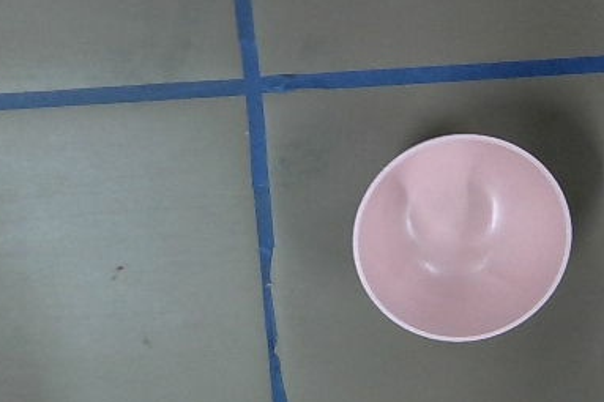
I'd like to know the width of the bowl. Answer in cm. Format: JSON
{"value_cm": 11.9}
